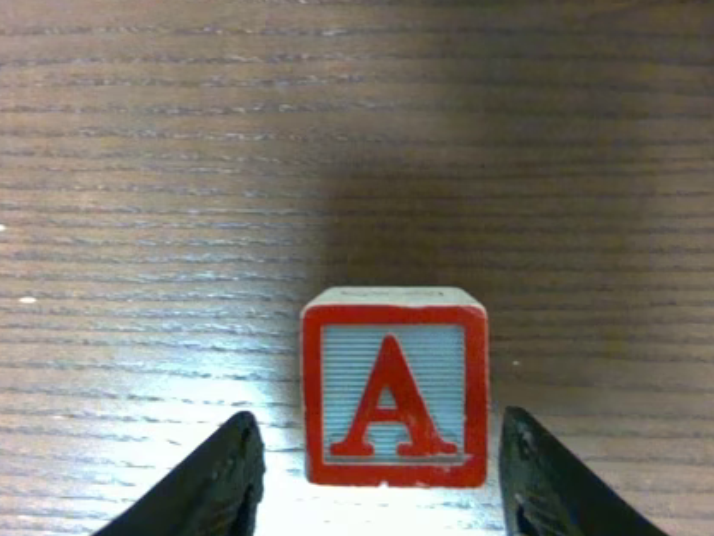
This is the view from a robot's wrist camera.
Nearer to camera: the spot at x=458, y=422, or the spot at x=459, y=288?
the spot at x=458, y=422

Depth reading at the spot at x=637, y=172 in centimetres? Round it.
11 cm

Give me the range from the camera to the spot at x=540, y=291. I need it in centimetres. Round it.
12 cm

